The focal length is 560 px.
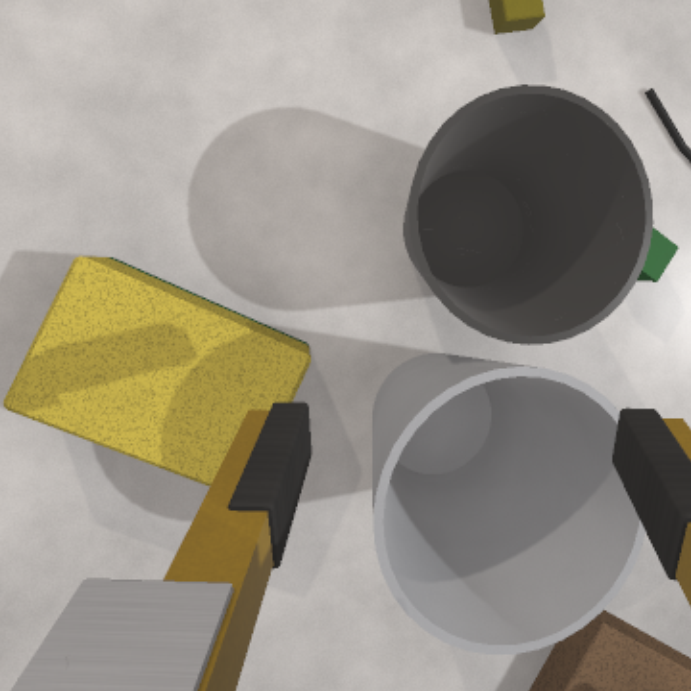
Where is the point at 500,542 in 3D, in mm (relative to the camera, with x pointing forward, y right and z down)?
(226, 62, 76)

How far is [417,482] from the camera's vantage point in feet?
0.89

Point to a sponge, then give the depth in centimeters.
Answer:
(152, 367), 23.1 centimeters

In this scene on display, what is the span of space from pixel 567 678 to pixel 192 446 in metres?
0.22

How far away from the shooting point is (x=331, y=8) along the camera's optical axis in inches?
9.77

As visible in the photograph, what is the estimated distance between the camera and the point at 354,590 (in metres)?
0.29

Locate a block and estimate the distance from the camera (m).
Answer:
[515,2], 0.237 m

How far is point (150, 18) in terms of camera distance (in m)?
0.24

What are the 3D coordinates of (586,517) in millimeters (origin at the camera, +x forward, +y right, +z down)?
(202, 88, 61)

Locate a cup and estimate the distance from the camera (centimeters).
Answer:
[530, 214], 25.7 centimeters

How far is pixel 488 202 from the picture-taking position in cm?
26.3

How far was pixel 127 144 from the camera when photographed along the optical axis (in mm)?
252

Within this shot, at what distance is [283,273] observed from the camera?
0.27 metres

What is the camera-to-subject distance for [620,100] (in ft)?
0.87
